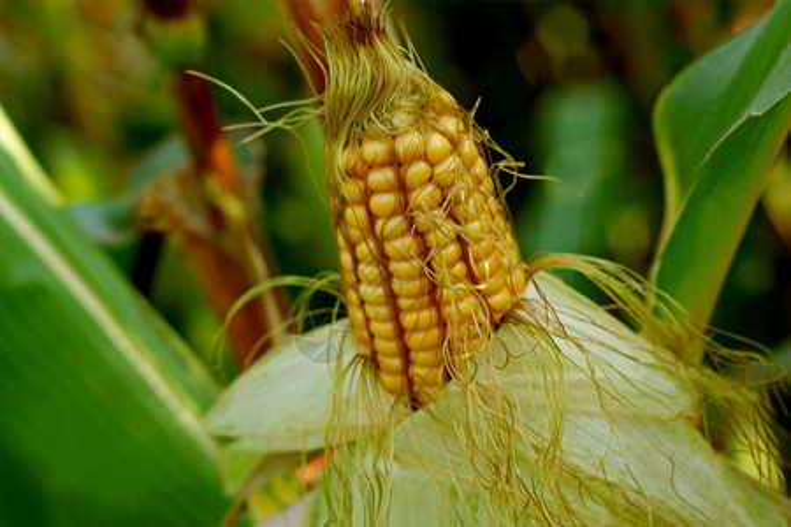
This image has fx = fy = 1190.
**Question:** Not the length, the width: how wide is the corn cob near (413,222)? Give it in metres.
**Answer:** About 0.047m, judging by the image.

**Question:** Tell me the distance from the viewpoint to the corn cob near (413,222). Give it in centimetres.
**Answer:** 33.2cm.

